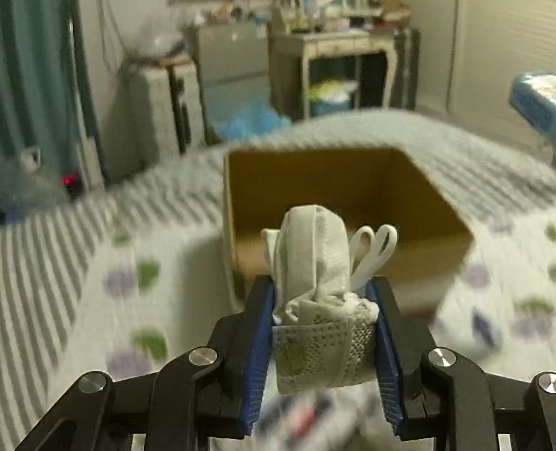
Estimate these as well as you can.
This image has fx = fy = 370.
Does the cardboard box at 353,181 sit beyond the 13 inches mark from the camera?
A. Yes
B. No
A
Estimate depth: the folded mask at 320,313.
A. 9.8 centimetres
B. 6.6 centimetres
A
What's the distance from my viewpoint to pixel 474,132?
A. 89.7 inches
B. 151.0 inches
A
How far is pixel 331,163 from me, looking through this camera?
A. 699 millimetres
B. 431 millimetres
B
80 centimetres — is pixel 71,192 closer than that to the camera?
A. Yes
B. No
B
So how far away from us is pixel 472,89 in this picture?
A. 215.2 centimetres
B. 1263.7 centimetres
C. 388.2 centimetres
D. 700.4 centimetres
A
